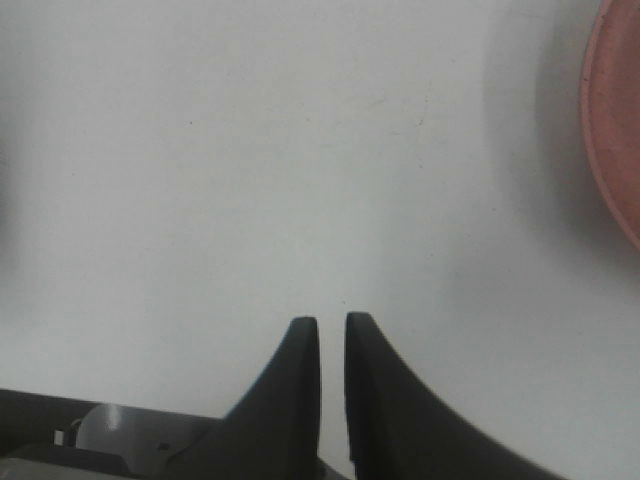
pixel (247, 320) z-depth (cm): 27
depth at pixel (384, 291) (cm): 25
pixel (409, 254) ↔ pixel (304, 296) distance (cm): 6
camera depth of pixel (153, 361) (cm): 28
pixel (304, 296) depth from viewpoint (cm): 26
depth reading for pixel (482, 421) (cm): 23
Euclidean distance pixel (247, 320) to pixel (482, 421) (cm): 13
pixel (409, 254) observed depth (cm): 24
